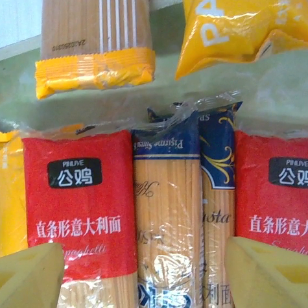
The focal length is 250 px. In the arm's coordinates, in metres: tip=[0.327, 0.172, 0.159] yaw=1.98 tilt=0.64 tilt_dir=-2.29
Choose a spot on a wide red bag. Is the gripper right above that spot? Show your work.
Wide red bag: pixel (81, 203)
Spot straight below the gripper: (181, 220)
Offset right in the image ≈ -0.067 m
Offset up in the image ≈ 0.013 m
Image right, in the arm's axes = (cos(yaw), sin(yaw)) = (cos(1.98), sin(1.98)) = (-0.398, 0.917)
Image up, in the arm's axes = (-sin(yaw), cos(yaw)) = (-0.917, -0.398)
Move = offset right · image right + offset up · image up = -0.067 · (-0.398, 0.917) + 0.013 · (-0.917, -0.398) = (0.015, -0.067) m
Goal = tip + move = (0.327, 0.172) + (0.015, -0.067) = (0.342, 0.105) m
Distance to move = √(0.015² + (-0.067)²) = 0.069 m
Lined up (within 0.02 m)? 0.069 ≥ 0.02, so no
